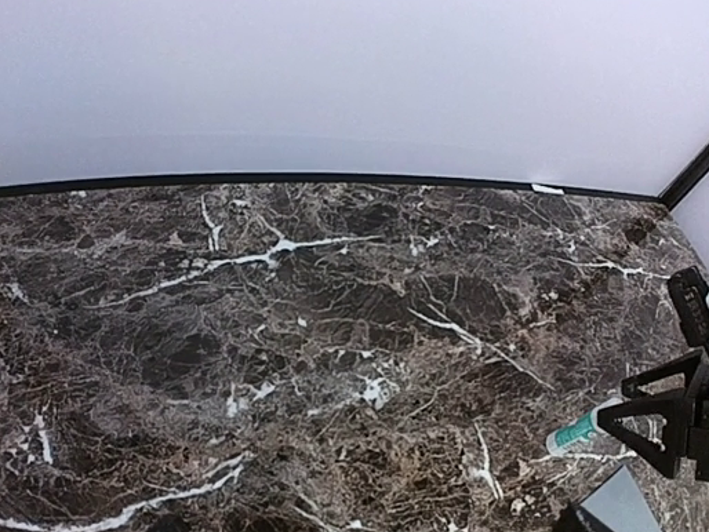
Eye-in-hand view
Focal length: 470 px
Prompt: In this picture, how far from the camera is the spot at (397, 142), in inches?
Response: Around 21.4 in.

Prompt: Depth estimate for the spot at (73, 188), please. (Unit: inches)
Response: Around 16.4 in.

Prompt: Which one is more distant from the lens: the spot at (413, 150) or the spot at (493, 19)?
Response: The spot at (413, 150).

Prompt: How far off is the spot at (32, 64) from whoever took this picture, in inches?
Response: Around 12.8 in.

